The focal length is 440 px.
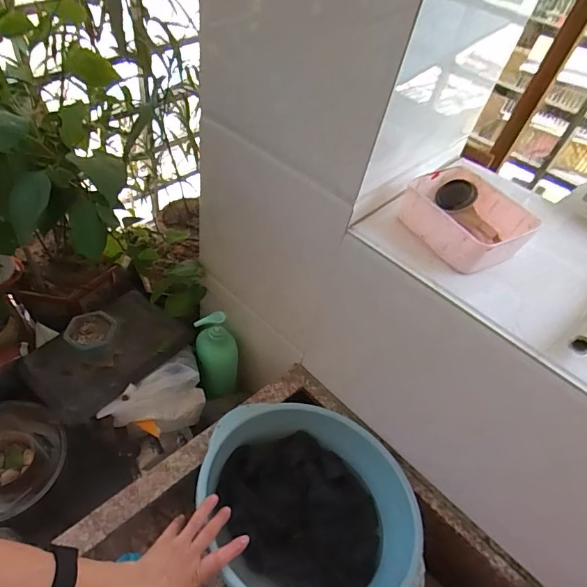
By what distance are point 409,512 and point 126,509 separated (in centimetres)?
38.8

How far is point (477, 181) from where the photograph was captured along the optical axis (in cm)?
58.3

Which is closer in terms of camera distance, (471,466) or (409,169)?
(409,169)

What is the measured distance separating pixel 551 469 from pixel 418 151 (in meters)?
0.487

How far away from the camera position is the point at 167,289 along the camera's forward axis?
89.5 centimetres

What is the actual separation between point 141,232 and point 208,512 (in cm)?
55.1

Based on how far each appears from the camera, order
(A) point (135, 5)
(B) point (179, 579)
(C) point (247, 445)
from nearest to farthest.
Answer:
1. (B) point (179, 579)
2. (C) point (247, 445)
3. (A) point (135, 5)

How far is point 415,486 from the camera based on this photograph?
649 millimetres

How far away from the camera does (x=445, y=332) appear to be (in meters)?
0.680

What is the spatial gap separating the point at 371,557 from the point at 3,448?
2.117ft

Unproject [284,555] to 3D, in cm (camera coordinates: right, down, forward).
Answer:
(-1.5, 36.9, 57.9)

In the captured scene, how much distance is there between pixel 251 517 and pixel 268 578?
82 mm

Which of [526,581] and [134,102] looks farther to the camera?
[134,102]

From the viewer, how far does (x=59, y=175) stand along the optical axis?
0.584 meters

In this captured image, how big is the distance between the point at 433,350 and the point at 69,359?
632 millimetres

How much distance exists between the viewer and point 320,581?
571mm

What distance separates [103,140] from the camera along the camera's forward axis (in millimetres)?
789

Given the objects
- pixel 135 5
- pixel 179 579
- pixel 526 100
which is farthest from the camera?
pixel 526 100

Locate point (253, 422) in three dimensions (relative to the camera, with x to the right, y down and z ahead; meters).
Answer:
(-0.065, 0.199, 0.648)

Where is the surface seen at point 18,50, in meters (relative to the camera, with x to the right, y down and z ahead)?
(-0.435, -0.378, 0.664)

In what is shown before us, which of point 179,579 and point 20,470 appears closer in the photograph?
point 179,579

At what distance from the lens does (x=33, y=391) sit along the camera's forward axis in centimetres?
72.7

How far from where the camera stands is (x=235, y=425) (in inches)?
24.79
